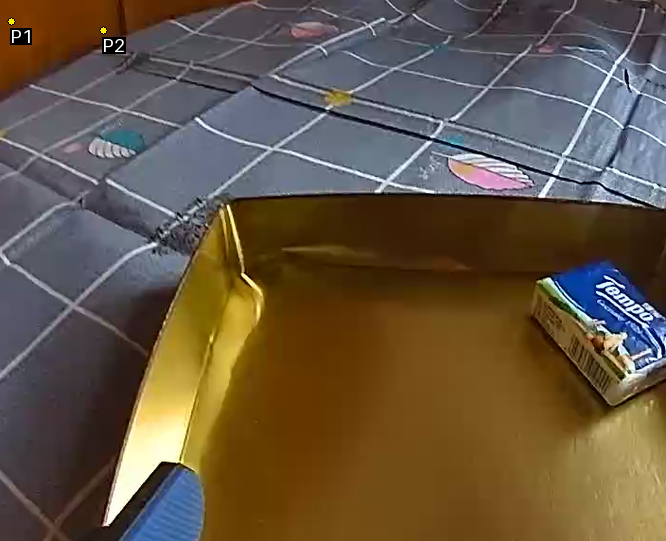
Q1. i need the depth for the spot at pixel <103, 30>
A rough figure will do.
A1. The spot at pixel <103, 30> sits about 838 mm away.

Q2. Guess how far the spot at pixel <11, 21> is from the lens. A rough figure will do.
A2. 690 mm.

